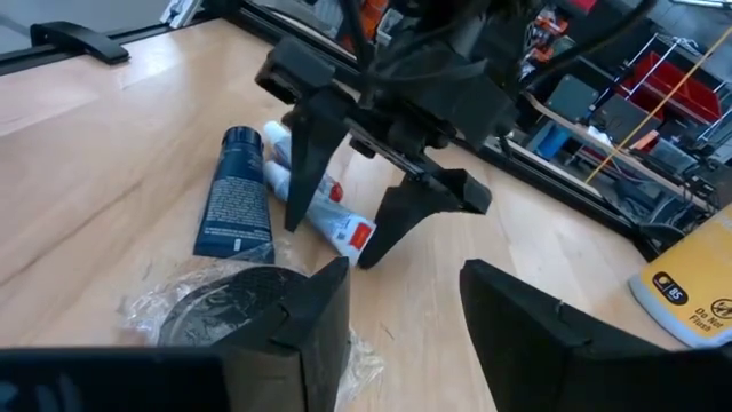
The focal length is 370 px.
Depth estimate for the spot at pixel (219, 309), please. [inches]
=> 7.1 in
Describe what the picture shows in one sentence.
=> A wrist-camera view shows black gripper fingers over a light wooden table with several tubes, a dark round item in clear plastic and a yellow container, while another black gripper reaches toward the tubes and cluttered shelves stand behind.
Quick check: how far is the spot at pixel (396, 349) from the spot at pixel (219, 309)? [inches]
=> 4.1 in
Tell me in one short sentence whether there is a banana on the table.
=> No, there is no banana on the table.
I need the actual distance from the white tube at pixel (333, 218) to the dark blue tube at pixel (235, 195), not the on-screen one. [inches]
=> 2.5 in
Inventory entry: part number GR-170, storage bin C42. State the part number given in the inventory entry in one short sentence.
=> The part number is GR-170.
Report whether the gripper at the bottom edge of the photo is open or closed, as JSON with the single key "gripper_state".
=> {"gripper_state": "open"}
